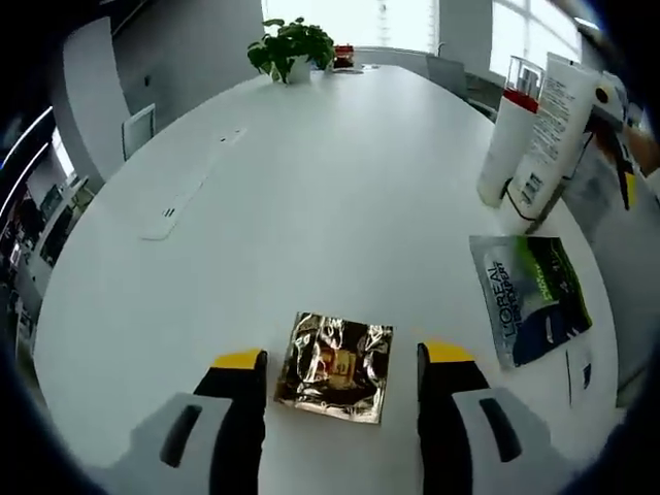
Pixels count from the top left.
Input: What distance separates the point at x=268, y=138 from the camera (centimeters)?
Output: roughly 31.1 centimeters
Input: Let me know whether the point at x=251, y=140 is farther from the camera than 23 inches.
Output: no
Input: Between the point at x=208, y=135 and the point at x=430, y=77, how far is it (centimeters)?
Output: roughly 161.2 centimeters
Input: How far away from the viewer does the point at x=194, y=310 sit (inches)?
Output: roughly 5.5 inches
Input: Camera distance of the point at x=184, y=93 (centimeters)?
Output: roughly 162.6 centimeters
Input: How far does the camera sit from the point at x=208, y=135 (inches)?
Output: roughly 14.9 inches
